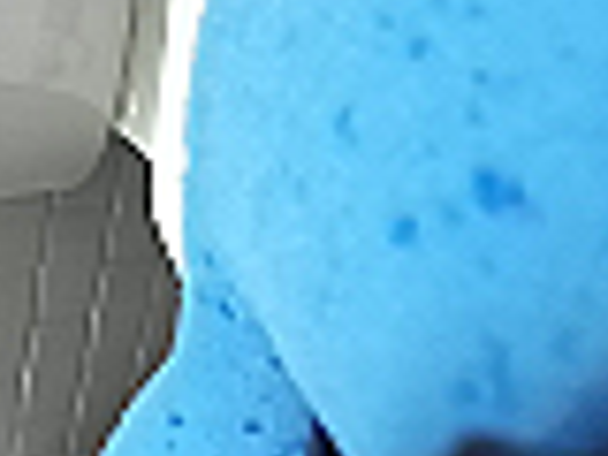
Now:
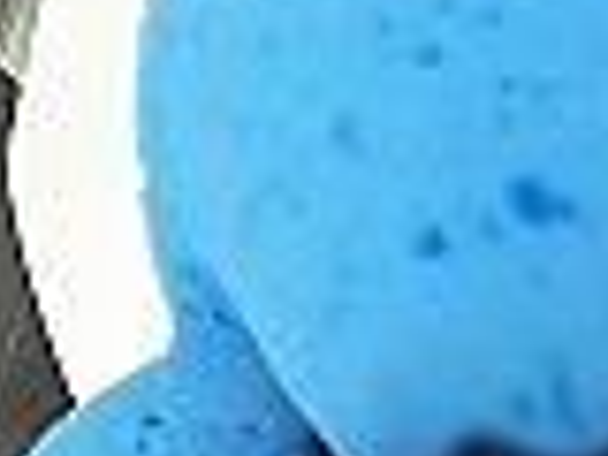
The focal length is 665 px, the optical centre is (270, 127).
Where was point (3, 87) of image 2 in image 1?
[109, 148]
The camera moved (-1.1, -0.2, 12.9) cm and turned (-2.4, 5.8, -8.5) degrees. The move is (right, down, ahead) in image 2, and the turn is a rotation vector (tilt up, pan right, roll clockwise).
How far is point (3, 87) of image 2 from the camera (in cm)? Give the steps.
Match in image 1: (109, 148)
Lens distortion: small
Corrected for the turn = (109, 148) rotated by (2.4, -5.8, 8.5) degrees = (37, 91)
Parallax in x = 37 - 3 = 34 px
Pixels from centre = 37 - 270 = -233 px
Depth = (focal length · move right - pixels from centre · move ahead) / parallax = (665 · (-1.1) - (-233) · 12.9) / 34 = (-731.5 - (-3005.7)) / 34 = 2274.2 / 34 = 66.9 cm
